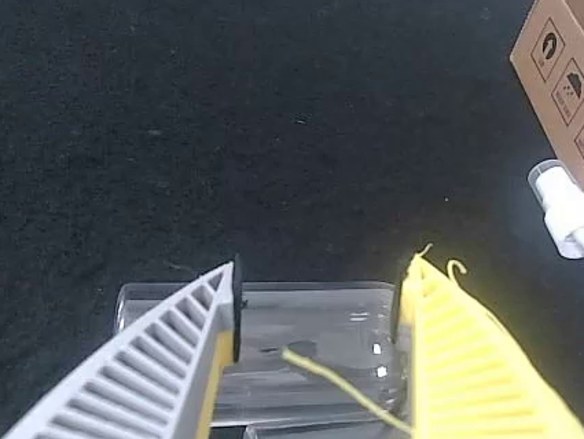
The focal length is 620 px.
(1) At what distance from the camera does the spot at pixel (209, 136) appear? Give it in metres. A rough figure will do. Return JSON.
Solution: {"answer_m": 0.30}
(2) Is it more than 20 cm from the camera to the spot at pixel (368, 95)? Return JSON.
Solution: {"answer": true}
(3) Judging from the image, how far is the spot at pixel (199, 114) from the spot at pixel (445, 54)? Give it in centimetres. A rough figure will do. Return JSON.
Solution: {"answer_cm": 16}
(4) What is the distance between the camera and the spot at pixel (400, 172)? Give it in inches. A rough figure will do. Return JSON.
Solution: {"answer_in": 12}
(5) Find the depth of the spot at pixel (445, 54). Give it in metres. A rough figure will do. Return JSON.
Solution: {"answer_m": 0.37}
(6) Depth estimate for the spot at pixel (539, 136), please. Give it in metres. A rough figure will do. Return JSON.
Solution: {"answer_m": 0.33}
